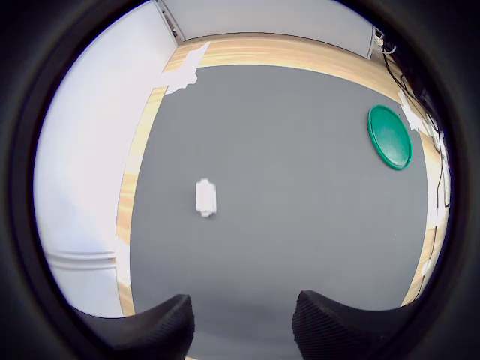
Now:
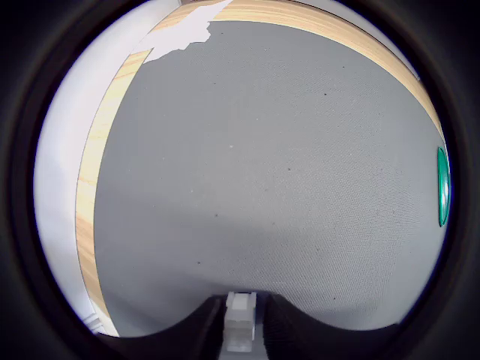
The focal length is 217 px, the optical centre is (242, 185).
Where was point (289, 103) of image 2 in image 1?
[229, 109]
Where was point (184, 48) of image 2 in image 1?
[185, 87]
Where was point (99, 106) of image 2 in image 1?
[140, 118]
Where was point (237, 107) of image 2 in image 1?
[208, 115]
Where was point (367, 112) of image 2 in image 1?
[272, 104]
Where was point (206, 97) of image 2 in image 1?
[196, 112]
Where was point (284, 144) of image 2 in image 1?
[226, 126]
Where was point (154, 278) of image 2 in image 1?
[170, 190]
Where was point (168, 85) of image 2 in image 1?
[179, 107]
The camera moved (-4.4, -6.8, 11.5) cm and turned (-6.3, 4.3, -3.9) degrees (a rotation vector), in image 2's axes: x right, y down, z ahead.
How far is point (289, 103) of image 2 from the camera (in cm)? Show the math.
In image 1: (229, 109)
Lens distortion: too large to triangulate
Depth by eye: about 8.8 cm
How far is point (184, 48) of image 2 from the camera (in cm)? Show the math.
In image 1: (185, 87)
Lens distortion: too large to triangulate
Depth by eye: about 9.7 cm
